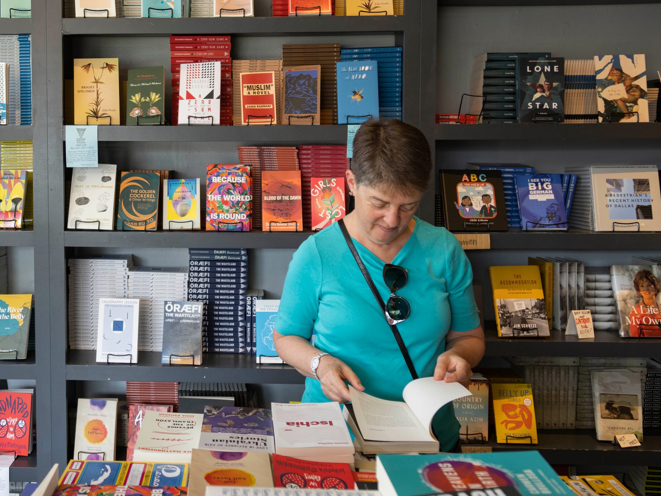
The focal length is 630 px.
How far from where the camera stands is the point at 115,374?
2.75 meters

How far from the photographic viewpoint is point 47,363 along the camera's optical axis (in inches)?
108

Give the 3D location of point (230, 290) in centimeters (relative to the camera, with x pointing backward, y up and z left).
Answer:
(-295, -20, 47)

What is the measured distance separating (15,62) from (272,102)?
1.23 meters

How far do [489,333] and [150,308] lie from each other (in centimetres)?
159

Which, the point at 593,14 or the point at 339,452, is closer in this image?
the point at 339,452

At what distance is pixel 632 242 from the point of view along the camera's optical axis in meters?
2.81

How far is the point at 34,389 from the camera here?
2855 mm

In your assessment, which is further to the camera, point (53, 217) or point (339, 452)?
point (53, 217)

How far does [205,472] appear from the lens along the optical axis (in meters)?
1.18

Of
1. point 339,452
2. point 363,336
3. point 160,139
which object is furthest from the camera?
point 160,139

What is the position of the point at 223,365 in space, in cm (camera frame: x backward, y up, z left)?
(-278, -52, 48)

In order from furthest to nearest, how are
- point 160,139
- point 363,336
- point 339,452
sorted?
point 160,139 → point 363,336 → point 339,452

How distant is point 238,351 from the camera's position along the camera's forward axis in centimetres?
296

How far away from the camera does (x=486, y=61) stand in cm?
284

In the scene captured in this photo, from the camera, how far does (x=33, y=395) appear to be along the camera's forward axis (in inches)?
112

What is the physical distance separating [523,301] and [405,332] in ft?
3.77

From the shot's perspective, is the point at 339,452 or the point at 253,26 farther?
the point at 253,26

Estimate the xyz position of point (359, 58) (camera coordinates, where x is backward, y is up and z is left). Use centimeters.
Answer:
(-286, 86, -13)

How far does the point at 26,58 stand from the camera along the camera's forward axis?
280cm

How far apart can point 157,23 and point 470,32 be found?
4.89 feet

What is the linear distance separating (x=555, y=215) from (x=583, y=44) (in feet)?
2.90

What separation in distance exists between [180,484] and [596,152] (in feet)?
8.84
